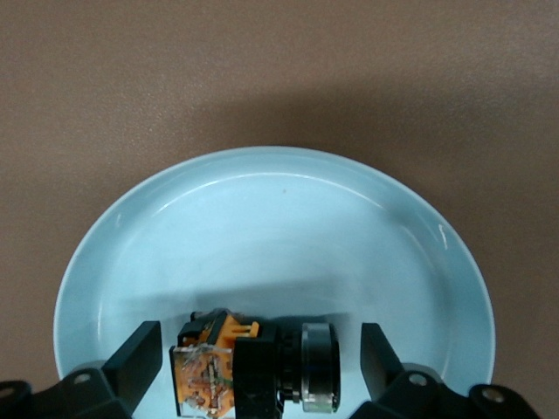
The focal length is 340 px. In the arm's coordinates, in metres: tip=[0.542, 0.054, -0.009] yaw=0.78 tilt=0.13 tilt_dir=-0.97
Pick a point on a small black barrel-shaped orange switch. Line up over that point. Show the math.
Small black barrel-shaped orange switch: at (253, 367)
Where the gripper would land: (261, 341)
Gap right in the image: about 0.000 m
Gap up in the image: about 0.010 m, ignoring height (the point only appears below the landing spot because of the viewpoint)
Image right, in the arm's axes = (cos(yaw), sin(yaw)) = (cos(0.78), sin(0.78)) = (0.711, 0.703)
Image up, in the arm's axes = (-sin(yaw), cos(yaw)) = (-0.703, 0.711)
Move = gap right * image right + gap up * image up = 0.000 * (0.711, 0.703) + 0.010 * (-0.703, 0.711) = (-0.007, 0.007) m
Target = tip + move = (0.542, 0.054) + (-0.007, 0.007) = (0.535, 0.061) m
Distance to move = sqrt((-0.007)^2 + 0.007^2) = 0.010 m
Lined up before the move (within 0.02 m)? 0.010 < 0.02, so yes
